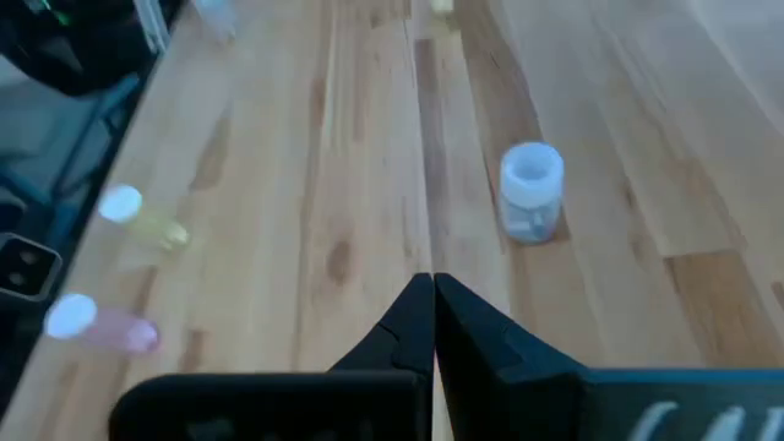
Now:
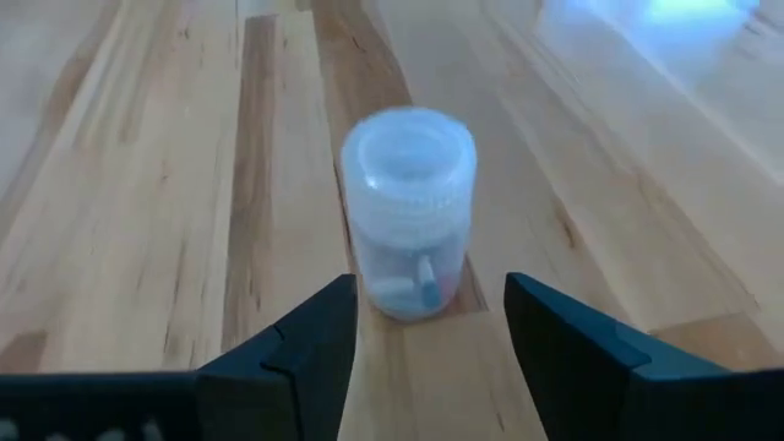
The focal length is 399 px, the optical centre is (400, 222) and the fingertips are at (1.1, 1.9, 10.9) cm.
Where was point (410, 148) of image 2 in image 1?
[531, 163]
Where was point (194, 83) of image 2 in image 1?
[389, 97]
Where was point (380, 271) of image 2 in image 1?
[513, 217]
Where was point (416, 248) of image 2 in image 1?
[532, 207]
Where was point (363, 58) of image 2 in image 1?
[498, 73]
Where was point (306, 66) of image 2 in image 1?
[460, 82]
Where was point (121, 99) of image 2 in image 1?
[349, 110]
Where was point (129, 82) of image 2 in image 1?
[350, 97]
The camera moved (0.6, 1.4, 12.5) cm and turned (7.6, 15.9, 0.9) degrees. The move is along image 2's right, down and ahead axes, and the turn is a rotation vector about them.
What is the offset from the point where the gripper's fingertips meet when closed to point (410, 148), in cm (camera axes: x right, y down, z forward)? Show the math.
In image 1: (531, 163)
Lens distortion: small
With the camera's turn undone = (531, 163) rotated by (-7.6, -15.9, -0.9) degrees = (415, 217)
Parallax in y = 217 - 148 = 69 px
Pixels from centre = 217 - 222 = -5 px
Depth = (focal length * move down - pixels from centre * move ahead) / parallax = (399 * 1.4 - (-5) * 12.5) / 69 = (558.6 - (-62.5)) / 69 = 621.1 / 69 = 9.0 cm
Right of the camera = (x - centre x) * depth / focal length = (410 - 400) * 9.0 / 399 = 0.2 cm
Down from the camera = (y - centre y) * depth / focal length = (148 - 222) * 9.0 / 399 = -1.7 cm
Offset = (right, down, depth) - fingertips = (0.2, -1.7, 9.0) - (1.1, 1.9, 10.9) = (-0.9, -3.6, -1.9) cm
Between the fingers? no
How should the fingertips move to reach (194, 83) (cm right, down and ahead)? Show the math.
In image 1: (389, 97)
Lens distortion: small
With the camera's turn undone = (389, 97) rotated by (-7.6, -15.9, -0.9) degrees = (275, 150)
Parallax in x = 275 - 194 = 81 px
Pixels from centre = 275 - 400 = -125 px
Depth = (focal length * move right - pixels from centre * move ahead) / parallax = (399 * 0.6 - (-125) * 12.5) / 81 = (239.4 - (-1562.5)) / 81 = 1801.9 / 81 = 22.2 cm
Right of the camera ~ -11.6 cm
Down from the camera ~ -7.8 cm
Offset = (right, down, depth) - fingertips = (-11.6, -7.8, 22.2) - (1.1, 1.9, 10.9) = (-12.7, -9.7, 11.3) cm
Between the fingers? no
